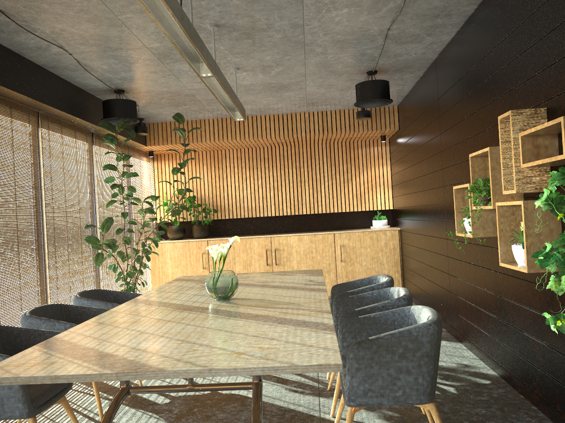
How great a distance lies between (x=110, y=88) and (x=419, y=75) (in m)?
4.29

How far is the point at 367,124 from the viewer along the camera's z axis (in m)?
8.88

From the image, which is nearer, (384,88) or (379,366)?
(379,366)

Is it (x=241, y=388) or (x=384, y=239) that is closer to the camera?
(x=241, y=388)

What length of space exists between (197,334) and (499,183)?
2.58m

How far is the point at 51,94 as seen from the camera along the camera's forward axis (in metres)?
5.78

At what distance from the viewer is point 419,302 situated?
7.94 metres

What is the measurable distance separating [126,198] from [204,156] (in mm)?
2992

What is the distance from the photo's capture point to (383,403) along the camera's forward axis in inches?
118

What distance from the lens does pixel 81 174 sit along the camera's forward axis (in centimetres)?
695

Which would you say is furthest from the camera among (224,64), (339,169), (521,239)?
(339,169)

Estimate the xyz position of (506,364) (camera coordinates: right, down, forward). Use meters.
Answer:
(2.02, 1.38, 4.41)

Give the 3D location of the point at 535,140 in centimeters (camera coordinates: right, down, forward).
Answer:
(170, -48, 328)

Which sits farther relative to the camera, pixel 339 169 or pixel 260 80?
pixel 339 169

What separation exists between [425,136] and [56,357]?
5.67 meters

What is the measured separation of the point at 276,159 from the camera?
10.3 m

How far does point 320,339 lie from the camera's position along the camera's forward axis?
271 centimetres

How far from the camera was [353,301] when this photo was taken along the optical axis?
4477 millimetres

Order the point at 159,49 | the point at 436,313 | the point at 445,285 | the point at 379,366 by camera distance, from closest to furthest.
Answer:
the point at 379,366 → the point at 436,313 → the point at 159,49 → the point at 445,285

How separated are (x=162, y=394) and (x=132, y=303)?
39.0 inches

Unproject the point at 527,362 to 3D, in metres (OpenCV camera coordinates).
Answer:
(1.98, 1.22, 3.96)

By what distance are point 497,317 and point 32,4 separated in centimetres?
491

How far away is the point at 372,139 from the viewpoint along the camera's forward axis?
32.3ft
